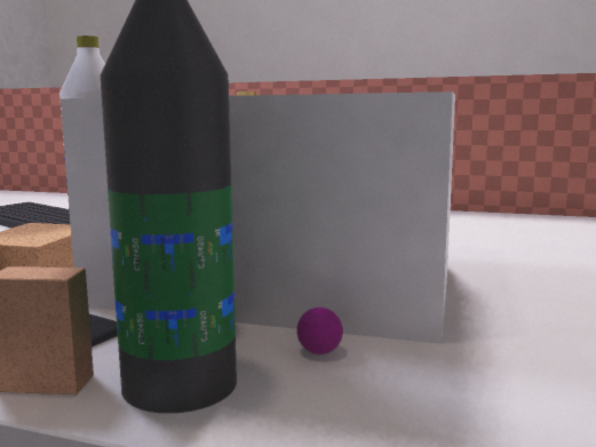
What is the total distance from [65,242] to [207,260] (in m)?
0.426

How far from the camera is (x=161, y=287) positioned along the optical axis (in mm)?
390

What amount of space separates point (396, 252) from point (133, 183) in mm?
247

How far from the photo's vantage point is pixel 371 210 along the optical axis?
521 millimetres

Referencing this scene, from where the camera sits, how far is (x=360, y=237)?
52.8cm

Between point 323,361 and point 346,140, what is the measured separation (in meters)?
0.191

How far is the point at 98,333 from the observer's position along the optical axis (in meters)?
0.529

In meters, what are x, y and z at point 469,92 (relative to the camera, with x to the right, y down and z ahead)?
(0.325, -0.249, 1.118)

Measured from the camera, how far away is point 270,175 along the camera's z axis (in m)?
0.539

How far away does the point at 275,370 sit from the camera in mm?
474

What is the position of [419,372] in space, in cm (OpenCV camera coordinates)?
(9.7, 11.9, 47.3)

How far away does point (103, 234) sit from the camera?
1.965 ft

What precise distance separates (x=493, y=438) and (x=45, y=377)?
1.044ft

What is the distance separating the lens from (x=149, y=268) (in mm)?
388

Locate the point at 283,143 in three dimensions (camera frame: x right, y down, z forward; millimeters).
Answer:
(-13, -73, 530)

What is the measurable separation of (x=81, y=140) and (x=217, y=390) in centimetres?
30.7

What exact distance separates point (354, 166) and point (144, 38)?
8.65 inches

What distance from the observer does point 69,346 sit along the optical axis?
0.425m
